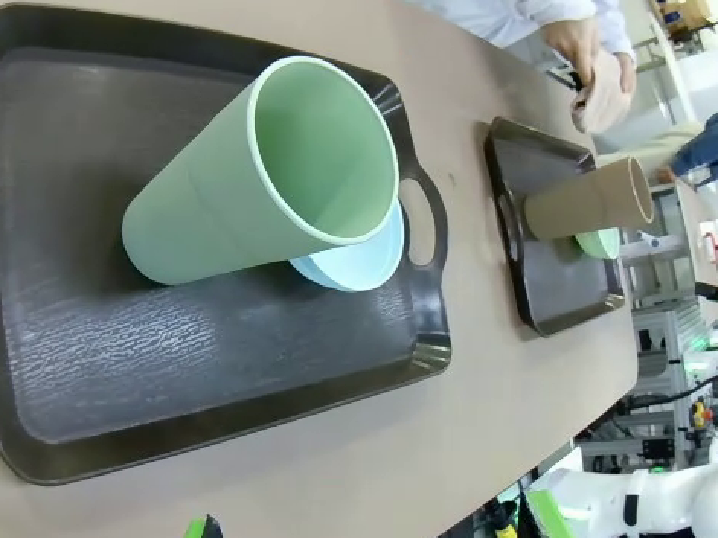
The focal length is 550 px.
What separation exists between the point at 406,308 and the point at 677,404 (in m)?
2.057

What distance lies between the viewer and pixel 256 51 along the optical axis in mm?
409

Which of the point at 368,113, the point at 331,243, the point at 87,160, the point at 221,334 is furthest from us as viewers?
the point at 221,334

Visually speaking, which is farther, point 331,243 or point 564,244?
point 564,244

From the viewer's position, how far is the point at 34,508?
251 millimetres

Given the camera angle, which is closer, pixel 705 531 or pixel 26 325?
pixel 26 325

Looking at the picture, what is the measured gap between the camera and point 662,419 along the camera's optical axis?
215.4 cm

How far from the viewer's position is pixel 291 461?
386 millimetres

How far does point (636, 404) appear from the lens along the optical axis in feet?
7.472

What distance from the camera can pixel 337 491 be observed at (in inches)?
16.17

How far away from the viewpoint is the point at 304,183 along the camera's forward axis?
302mm

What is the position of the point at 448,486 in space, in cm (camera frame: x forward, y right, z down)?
(50.9, 8.9, 21.2)

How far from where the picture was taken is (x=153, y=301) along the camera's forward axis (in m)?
0.330

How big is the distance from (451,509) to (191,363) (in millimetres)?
315

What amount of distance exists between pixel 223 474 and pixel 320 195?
0.195m

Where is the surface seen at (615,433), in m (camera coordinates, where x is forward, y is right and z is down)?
(2.399, 1.240, 0.771)

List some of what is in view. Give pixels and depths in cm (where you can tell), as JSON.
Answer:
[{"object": "pale green tumbler", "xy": [255, 174], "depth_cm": 20.7}, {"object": "dark tray", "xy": [163, 368], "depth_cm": 32.6}, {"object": "light blue bowl", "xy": [360, 259]}]

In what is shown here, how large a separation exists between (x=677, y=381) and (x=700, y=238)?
2.013 ft
